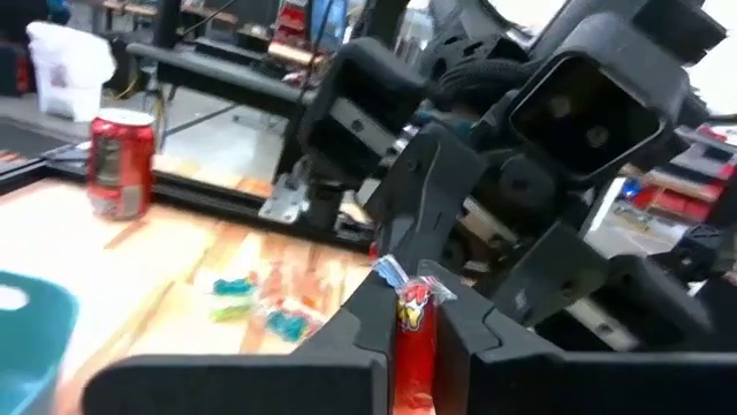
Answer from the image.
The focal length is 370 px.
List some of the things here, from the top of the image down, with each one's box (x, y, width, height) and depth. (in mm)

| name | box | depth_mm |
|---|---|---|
| white trash bin | [26, 22, 89, 100] | 2877 |
| red soda can | [88, 108, 67, 112] | 425 |
| teal plastic bin | [0, 272, 77, 143] | 238 |
| clear candy wrapper | [196, 273, 62, 50] | 374 |

